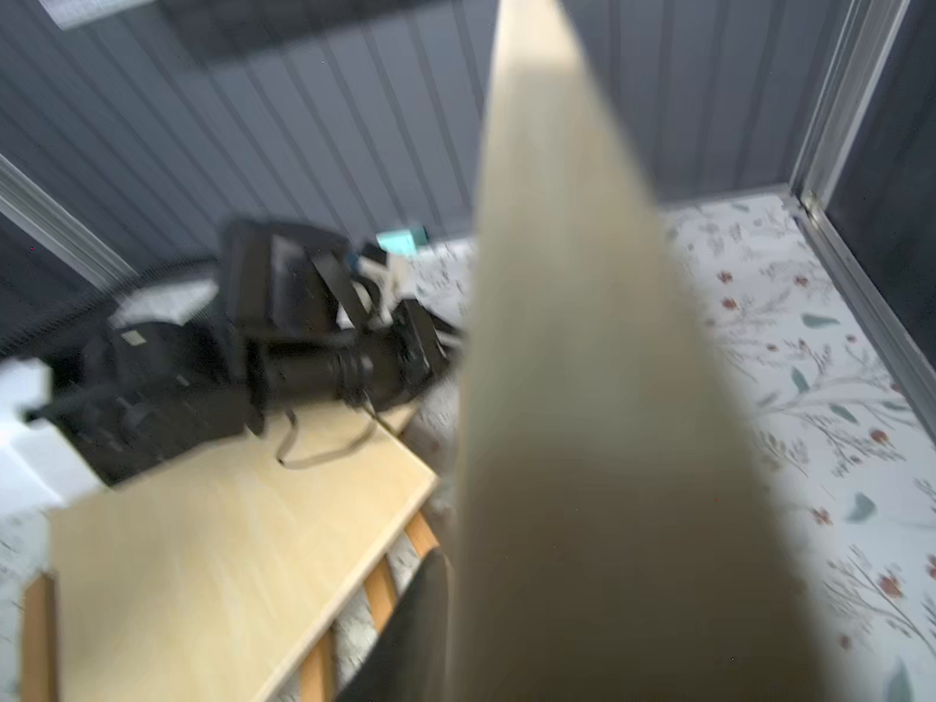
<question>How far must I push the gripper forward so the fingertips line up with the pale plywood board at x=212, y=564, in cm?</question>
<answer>about 15.3 centimetres</answer>
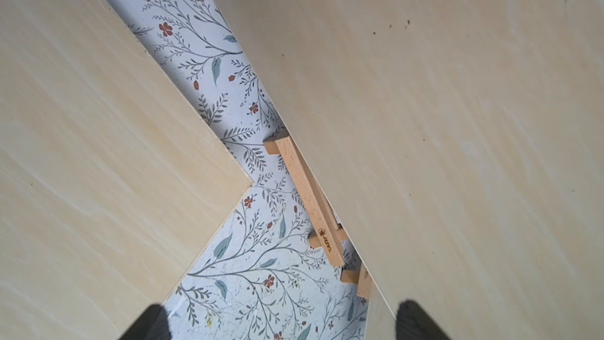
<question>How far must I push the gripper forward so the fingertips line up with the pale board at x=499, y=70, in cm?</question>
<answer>about 11.8 centimetres</answer>
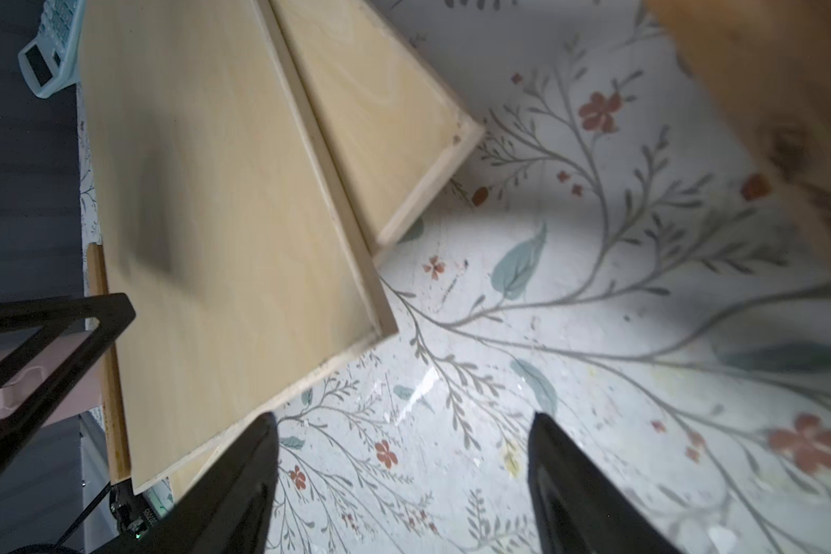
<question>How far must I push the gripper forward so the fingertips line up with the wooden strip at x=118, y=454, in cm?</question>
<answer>about 10.3 centimetres</answer>
